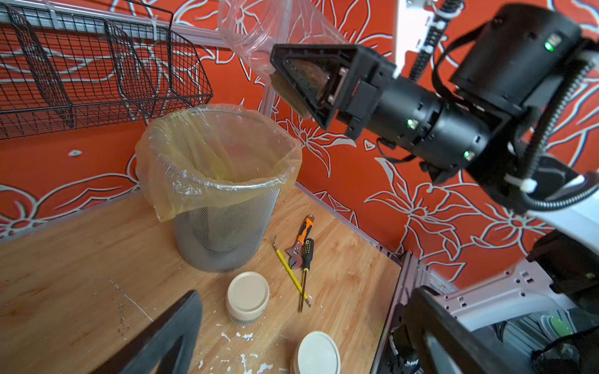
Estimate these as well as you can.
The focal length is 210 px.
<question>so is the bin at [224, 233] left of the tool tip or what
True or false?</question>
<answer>true</answer>
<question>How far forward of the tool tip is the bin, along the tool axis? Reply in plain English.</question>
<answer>The approach depth from the fingertips to the bin is about 10.7 in.</answer>
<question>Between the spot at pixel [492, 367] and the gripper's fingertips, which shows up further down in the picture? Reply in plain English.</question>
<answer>The spot at pixel [492, 367] is further down in the picture.</answer>
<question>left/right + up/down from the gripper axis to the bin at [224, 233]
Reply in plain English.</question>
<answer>The in-plane displacement from the gripper axis to the bin at [224, 233] amounts to 6.3 in to the left and 7.6 in down.</answer>
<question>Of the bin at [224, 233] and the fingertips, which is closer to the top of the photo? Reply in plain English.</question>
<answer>The bin at [224, 233] is nearer the top of the photo than the fingertips.</answer>
